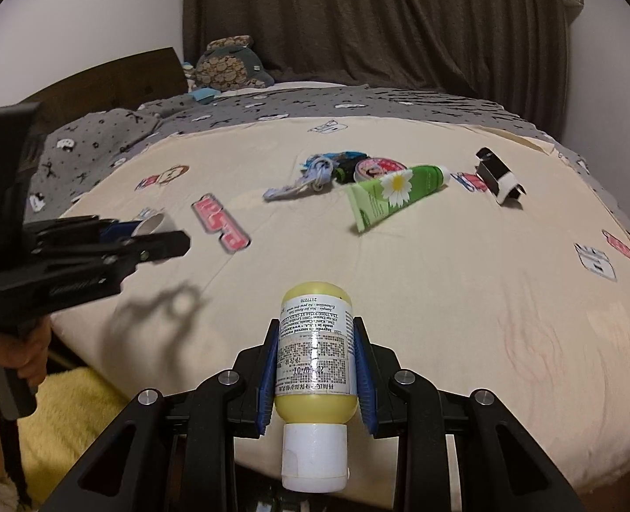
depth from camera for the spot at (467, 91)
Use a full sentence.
Measured from the camera, the spot at (467, 91) is 1122 millimetres away.
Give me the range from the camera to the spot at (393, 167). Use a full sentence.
Looking through the camera, the spot at (393, 167) is about 308 millimetres away.
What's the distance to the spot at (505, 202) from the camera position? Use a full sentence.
Looking through the camera, the spot at (505, 202) is about 286 millimetres away.
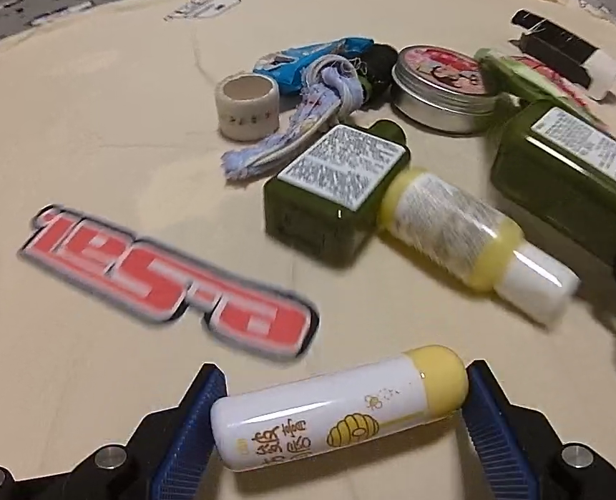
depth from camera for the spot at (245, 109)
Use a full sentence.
Measured from the camera, the spot at (245, 109) is 215 millimetres away.
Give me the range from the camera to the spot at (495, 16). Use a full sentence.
Looking through the camera, the spot at (495, 16) is about 427 millimetres away.
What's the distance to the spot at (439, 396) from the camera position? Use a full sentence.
Looking through the camera, the spot at (439, 396) is about 104 millimetres away.
